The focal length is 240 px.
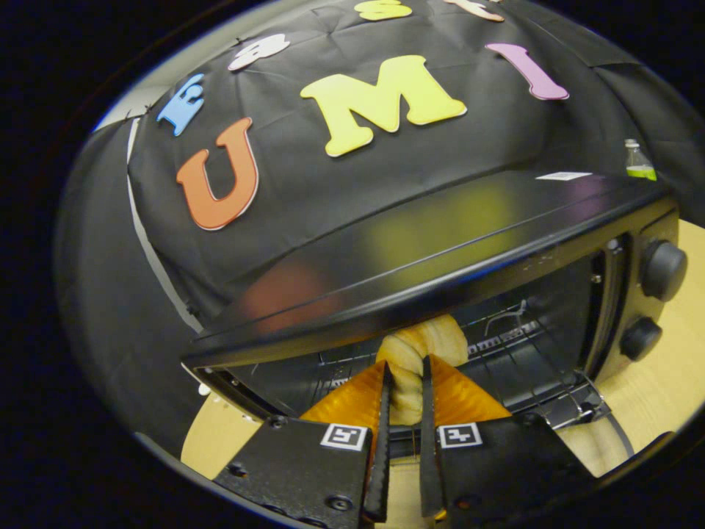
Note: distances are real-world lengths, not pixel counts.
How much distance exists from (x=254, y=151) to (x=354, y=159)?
0.888 ft

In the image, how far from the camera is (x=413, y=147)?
42.0 centimetres

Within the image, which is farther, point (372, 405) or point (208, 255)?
point (208, 255)

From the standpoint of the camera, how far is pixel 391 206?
46.3 cm

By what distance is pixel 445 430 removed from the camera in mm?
58

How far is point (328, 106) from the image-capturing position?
1.417ft

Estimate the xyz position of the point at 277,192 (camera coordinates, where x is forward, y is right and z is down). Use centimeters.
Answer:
(50.2, -17.9, -18.6)

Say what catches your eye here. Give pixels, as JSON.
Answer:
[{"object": "pale twisted bread roll", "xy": [420, 349]}, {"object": "black toaster oven", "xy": [443, 250]}, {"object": "light wooden tabletop", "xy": [693, 353]}]

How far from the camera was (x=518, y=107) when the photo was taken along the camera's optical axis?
0.317 m

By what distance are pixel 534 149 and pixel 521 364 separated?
0.520 m

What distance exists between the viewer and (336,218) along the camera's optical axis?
48.9 centimetres

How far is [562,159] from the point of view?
1.093 feet

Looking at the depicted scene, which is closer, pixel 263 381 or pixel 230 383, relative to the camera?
pixel 230 383

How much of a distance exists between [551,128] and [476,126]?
8.28 inches

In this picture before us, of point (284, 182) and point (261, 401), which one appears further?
point (284, 182)

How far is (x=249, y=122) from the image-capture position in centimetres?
47.7

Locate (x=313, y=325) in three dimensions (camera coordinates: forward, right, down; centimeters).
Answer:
(8.5, -1.5, 2.6)

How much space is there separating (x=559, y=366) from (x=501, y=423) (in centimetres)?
12.4
